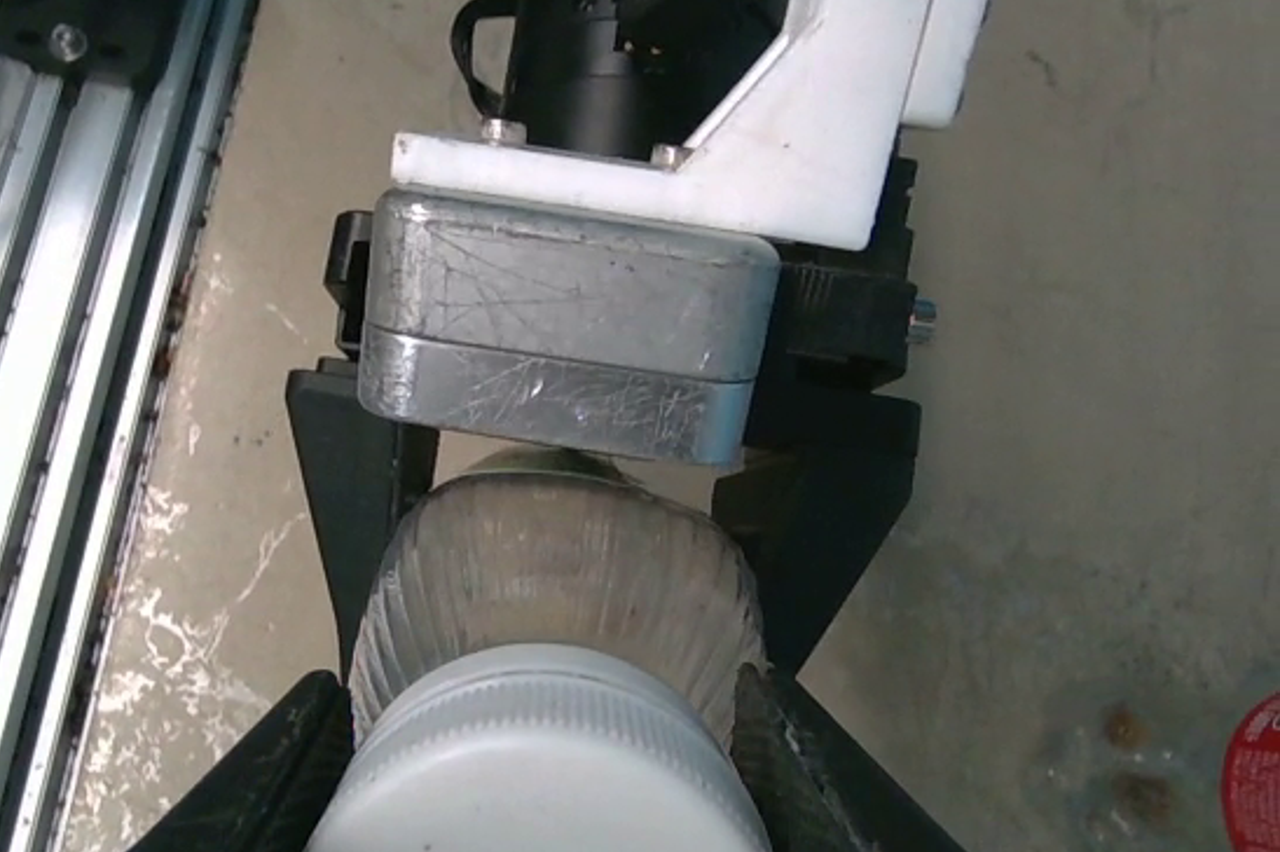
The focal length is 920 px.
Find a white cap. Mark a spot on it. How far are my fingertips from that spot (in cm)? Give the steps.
Where the fingertips would meet: at (548, 716), depth ≈ 9.6 cm
White cap: at (541, 813), depth ≈ 6.9 cm
Ahead = object depth - fingertip depth = 6.9 - 9.6 = -2.7 cm
Right of the fingertips ≈ -0.1 cm
Down from the fingertips ≈ -0.2 cm
Total distance = sqrt(ahead^2 + right^2 + down^2) = sqrt((-2.7)^2 + (-0.1)^2 + (-0.2)^2) = 2.7 cm
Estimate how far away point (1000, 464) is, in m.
0.39
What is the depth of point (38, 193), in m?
0.38
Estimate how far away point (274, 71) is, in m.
0.40
